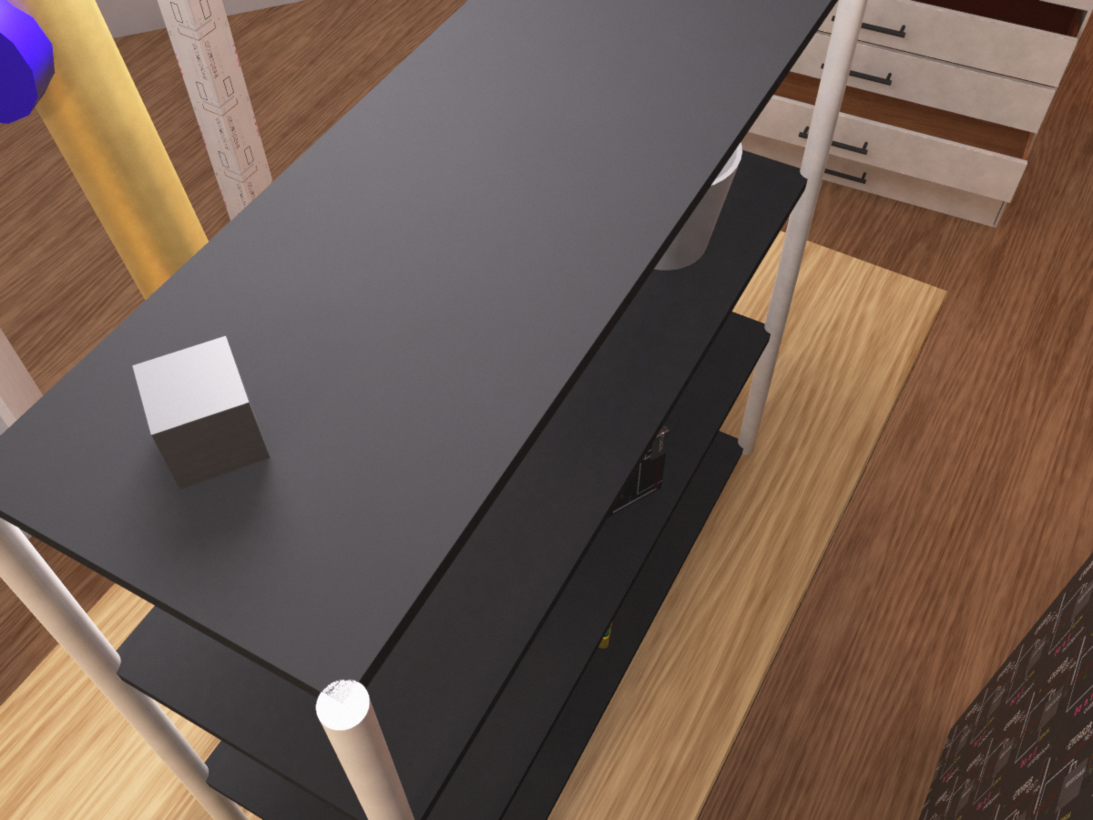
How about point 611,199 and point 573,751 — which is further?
point 573,751

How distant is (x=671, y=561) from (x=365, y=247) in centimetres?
53.0

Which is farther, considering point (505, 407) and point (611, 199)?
point (611, 199)

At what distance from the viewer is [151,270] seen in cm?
71.9

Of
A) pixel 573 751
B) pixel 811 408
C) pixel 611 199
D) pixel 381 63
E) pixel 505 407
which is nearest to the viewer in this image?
pixel 505 407

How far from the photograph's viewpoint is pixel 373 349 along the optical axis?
0.419m

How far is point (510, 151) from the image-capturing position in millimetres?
494

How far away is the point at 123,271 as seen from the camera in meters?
2.462

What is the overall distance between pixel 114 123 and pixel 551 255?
0.341 m

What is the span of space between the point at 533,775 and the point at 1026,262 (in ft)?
6.903

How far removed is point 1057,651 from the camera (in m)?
1.244

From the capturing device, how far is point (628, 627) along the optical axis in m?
0.869

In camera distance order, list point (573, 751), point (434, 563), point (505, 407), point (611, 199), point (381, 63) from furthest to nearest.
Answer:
point (381, 63) > point (573, 751) > point (611, 199) > point (505, 407) > point (434, 563)

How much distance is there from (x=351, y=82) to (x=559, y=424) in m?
2.554

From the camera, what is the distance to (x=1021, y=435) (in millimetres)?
2143

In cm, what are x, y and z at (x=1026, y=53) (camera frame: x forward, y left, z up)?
(206.9, -95.6, 71.0)

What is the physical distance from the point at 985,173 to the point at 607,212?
6.543 feet

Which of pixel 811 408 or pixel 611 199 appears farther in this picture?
pixel 811 408

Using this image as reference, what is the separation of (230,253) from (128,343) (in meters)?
0.061

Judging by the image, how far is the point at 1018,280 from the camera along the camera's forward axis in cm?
241.4

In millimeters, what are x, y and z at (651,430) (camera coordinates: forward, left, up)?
(593, -60, -12)

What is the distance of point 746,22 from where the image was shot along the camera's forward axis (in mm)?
558

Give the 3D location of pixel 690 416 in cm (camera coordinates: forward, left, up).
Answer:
(80.1, -11.1, -0.5)
